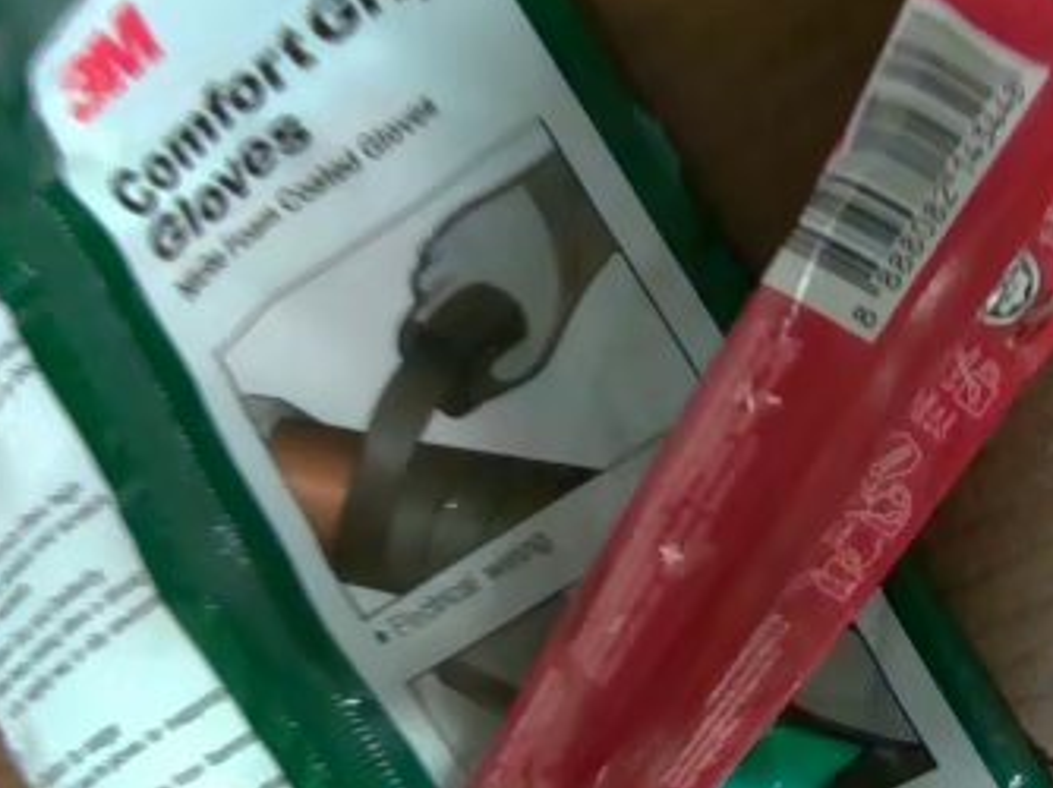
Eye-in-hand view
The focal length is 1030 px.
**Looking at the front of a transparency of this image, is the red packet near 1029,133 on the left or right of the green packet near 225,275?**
right

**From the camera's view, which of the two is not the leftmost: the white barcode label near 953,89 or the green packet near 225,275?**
the white barcode label

